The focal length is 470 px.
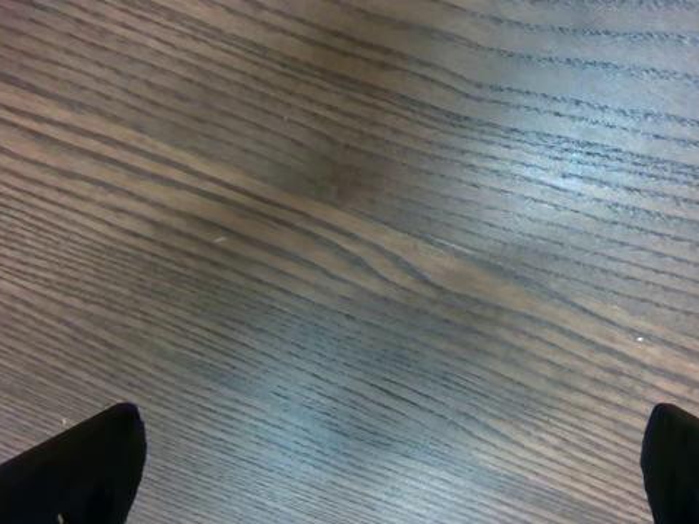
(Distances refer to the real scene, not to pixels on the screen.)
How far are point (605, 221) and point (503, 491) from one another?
107mm

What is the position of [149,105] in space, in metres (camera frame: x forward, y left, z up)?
(0.164, 0.067, 0.053)

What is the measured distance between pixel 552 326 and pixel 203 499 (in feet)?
0.510

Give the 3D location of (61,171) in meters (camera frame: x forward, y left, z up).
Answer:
(0.175, 0.101, 0.032)

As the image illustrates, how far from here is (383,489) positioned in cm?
18.3

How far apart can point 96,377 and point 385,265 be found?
0.123 metres

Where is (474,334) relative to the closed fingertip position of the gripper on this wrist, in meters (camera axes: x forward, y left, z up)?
(0.068, -0.037, 0.009)

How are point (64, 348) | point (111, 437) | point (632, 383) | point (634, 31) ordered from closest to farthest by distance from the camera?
point (111, 437) → point (634, 31) → point (632, 383) → point (64, 348)

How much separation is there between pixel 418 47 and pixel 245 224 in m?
0.082

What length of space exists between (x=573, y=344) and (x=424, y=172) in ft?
0.257

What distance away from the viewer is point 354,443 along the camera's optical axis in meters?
0.180

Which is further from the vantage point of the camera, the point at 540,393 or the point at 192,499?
the point at 192,499

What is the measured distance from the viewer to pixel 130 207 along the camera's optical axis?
6.83 inches

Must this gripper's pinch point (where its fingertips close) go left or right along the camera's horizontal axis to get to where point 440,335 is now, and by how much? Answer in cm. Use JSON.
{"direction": "right", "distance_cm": 2.5}

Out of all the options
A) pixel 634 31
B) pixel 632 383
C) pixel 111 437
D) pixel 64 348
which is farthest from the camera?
pixel 64 348

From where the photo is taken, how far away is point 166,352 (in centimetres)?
18.5

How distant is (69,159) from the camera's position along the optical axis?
17.3 cm

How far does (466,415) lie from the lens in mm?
170

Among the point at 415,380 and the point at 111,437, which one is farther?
the point at 415,380

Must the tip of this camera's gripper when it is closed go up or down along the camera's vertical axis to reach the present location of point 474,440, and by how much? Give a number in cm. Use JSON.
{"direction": "down", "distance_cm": 3.2}

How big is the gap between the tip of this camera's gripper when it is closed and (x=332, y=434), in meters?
0.093

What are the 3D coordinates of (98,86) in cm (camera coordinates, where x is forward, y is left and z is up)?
(16.6, 8.4, 5.9)

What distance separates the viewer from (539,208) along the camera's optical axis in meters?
0.150

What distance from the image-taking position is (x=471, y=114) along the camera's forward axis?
0.147 m

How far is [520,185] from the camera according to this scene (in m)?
0.149

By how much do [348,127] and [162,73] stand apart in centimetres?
6.5

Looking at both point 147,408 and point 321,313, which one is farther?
point 147,408
